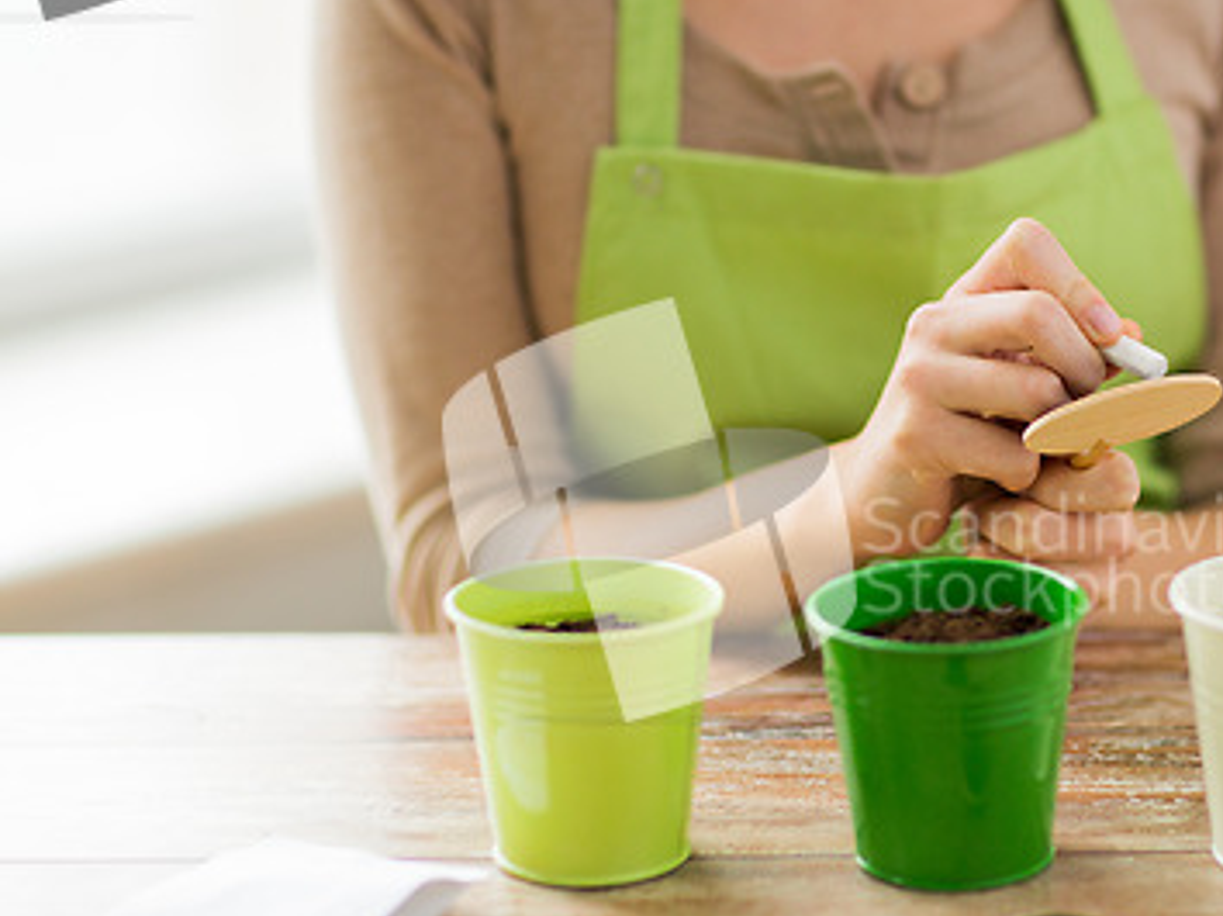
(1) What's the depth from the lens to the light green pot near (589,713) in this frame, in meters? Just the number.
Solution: 0.95
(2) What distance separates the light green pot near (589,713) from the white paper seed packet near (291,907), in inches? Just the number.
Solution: 5
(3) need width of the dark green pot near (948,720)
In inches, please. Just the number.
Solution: 3
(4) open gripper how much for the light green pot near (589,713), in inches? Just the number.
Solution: 3
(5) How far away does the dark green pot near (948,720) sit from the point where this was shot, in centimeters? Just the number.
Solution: 94
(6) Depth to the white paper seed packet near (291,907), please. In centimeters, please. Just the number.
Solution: 93
